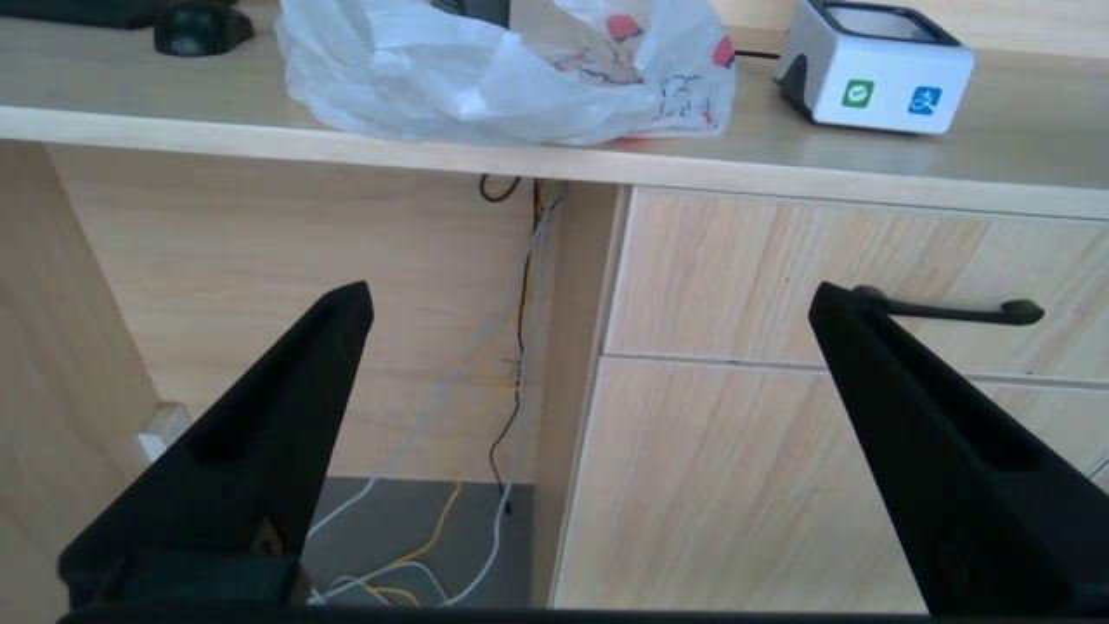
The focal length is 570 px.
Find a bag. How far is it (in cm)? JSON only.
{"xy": [409, 71], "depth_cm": 23.4}
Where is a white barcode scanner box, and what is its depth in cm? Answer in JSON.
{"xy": [875, 70], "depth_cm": 36.6}
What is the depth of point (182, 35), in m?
0.412
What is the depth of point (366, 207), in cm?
84.6
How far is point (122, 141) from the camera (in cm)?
32.5
